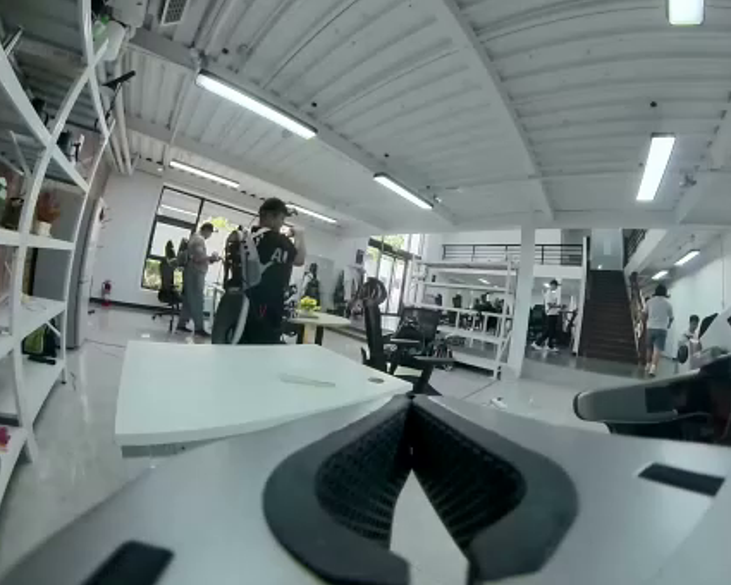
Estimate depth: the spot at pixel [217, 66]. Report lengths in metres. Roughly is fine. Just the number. 1.8
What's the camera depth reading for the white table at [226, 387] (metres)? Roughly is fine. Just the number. 0.6
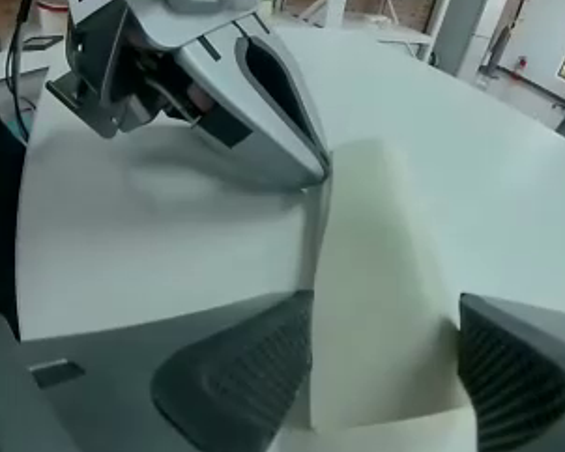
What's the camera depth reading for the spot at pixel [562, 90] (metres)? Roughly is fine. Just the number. 2.8
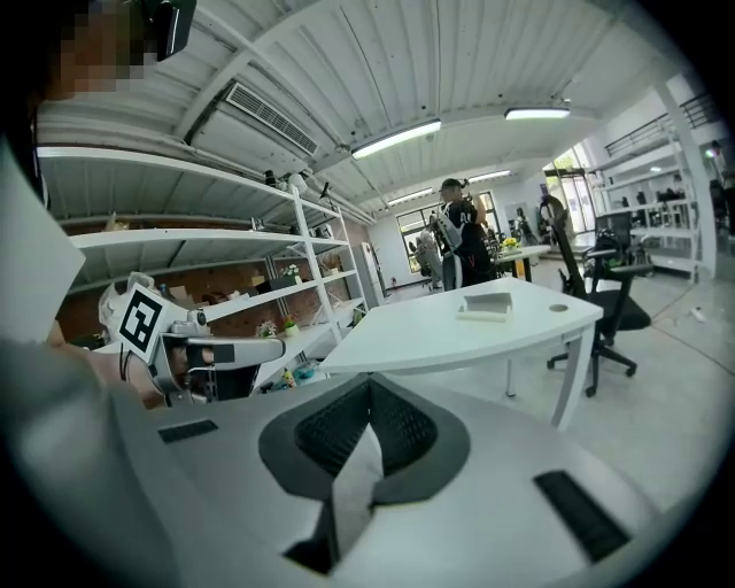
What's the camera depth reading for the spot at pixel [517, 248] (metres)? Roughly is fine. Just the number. 1.6
